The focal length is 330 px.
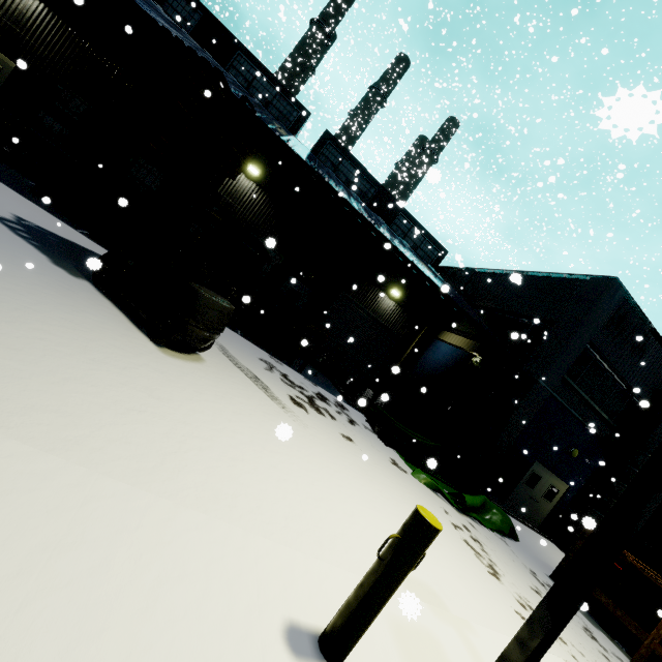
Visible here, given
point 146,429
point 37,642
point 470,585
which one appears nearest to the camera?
point 37,642

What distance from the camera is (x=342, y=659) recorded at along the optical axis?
223 centimetres

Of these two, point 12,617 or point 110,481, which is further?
point 110,481

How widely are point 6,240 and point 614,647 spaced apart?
14436 millimetres

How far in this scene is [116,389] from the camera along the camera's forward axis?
3.65m

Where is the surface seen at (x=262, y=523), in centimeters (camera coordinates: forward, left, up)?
(325, 68, -190)

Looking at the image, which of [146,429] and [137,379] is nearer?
[146,429]

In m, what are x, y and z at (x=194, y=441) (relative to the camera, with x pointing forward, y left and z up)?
(3.75, 1.54, -1.25)

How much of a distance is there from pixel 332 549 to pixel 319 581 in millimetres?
880

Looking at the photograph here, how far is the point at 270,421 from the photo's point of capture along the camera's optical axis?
19.1 feet

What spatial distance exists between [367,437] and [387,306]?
10.3 metres

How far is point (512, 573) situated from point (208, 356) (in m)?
8.03

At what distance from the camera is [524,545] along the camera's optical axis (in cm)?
1073

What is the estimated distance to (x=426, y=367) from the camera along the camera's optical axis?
1900 centimetres

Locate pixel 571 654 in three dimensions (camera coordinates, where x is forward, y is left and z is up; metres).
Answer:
(5.42, -3.94, -5.29)

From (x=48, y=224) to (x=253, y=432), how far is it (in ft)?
23.5

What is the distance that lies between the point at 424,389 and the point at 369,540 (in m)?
2.80

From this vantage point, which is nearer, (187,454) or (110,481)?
(110,481)

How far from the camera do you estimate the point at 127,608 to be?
1.73 metres

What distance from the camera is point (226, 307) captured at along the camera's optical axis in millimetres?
5922

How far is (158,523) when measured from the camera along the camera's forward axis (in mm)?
2303

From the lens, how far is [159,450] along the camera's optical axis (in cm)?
323

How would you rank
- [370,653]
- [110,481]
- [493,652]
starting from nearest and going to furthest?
[110,481] → [370,653] → [493,652]
